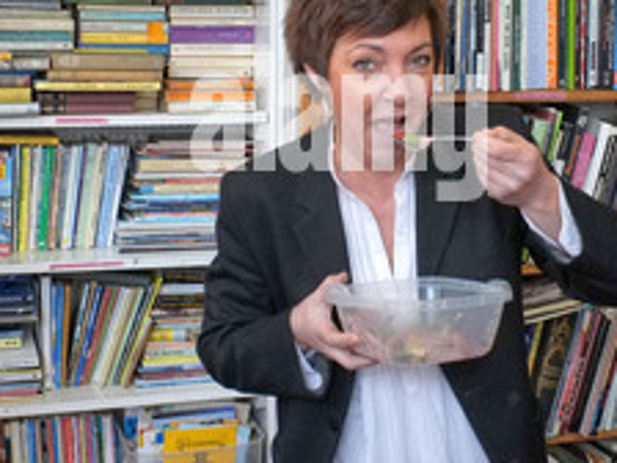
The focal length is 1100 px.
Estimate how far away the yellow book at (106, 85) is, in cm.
259.2
